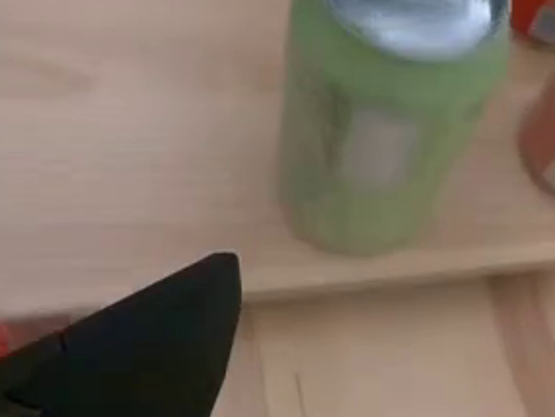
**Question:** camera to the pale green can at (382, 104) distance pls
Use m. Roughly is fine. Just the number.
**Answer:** 0.18

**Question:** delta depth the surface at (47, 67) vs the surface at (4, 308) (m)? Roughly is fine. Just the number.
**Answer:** 0.04

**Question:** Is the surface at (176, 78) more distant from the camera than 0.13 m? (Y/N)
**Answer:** Y

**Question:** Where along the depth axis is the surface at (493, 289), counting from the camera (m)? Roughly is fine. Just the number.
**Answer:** 0.30

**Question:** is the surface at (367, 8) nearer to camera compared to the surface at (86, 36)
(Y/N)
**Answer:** Y

